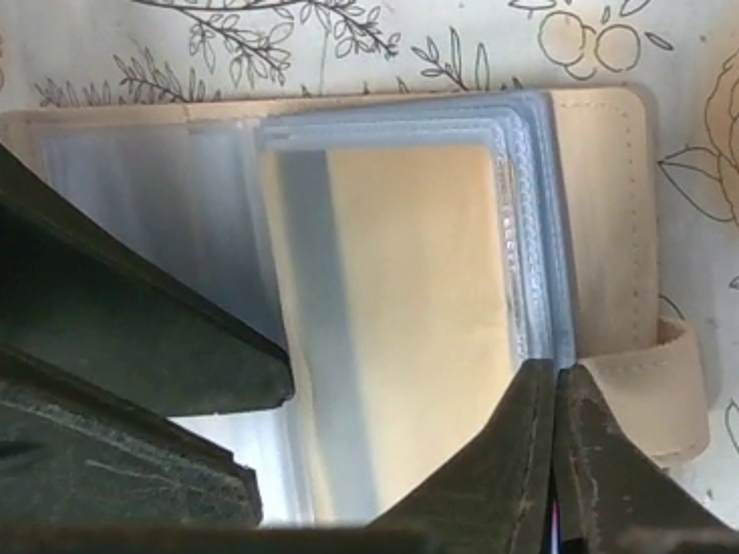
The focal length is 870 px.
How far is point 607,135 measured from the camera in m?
0.147

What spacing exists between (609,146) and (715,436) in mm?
57

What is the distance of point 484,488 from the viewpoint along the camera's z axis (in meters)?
0.089

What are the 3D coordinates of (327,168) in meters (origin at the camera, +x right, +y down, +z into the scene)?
(-0.007, -0.020, 0.168)

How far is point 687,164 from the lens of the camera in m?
0.143

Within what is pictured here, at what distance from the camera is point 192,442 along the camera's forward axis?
0.522ft

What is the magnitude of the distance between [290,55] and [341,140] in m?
0.030

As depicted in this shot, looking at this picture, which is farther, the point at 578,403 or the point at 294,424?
the point at 294,424

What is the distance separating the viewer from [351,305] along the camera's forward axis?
176 mm

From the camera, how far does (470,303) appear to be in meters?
0.160

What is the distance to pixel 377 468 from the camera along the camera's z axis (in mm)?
184

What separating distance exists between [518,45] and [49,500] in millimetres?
113

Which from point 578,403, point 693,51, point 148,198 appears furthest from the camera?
point 148,198

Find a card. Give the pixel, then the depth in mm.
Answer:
(393, 305), 170 mm

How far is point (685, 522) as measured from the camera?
0.251 ft

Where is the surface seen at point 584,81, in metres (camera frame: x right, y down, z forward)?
(0.038, -0.035, 0.150)

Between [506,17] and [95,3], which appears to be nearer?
[506,17]

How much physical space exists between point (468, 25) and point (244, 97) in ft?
0.182
